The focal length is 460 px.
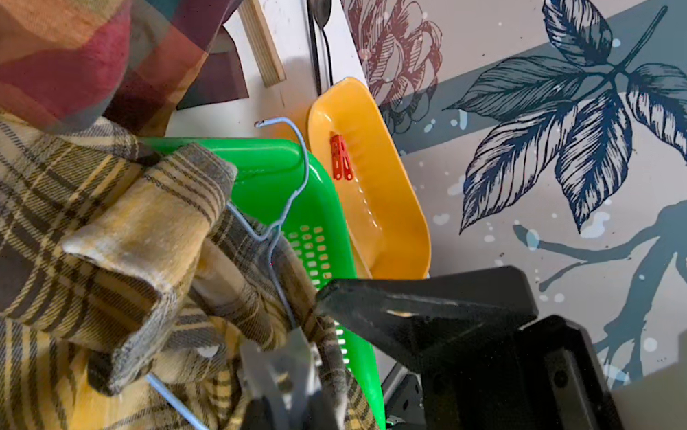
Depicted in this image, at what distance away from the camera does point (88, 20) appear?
101 mm

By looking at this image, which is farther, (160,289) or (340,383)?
(340,383)

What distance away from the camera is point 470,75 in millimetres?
710

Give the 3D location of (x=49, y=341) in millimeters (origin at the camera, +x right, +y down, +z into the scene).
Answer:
(-131, 52, 195)

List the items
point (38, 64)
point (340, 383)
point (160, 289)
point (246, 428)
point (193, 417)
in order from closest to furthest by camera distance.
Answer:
point (246, 428) < point (38, 64) < point (160, 289) < point (193, 417) < point (340, 383)

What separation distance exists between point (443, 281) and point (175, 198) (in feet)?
0.401

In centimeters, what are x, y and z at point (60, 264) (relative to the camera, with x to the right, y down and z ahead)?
(-12.1, 2.0, 18.5)

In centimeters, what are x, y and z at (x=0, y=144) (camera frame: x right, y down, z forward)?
(-14.4, -2.7, 17.3)

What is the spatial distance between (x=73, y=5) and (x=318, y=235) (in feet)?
1.051

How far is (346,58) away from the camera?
0.669 metres

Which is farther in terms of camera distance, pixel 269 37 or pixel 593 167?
pixel 593 167

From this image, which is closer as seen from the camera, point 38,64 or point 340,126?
point 38,64

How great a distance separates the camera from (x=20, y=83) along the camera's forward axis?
12.3cm

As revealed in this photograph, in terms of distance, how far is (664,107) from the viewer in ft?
2.027

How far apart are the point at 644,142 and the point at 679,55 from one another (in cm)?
10.2

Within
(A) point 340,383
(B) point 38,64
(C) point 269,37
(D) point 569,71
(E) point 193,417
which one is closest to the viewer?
(B) point 38,64

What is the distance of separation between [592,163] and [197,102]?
0.534 metres

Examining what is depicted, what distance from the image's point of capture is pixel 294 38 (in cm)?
56.2

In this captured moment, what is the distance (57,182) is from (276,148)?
6.87 inches

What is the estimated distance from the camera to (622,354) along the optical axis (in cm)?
73.5

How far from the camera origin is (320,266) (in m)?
0.407

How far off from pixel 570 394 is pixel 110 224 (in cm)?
18.7

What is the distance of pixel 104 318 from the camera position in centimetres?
19.4
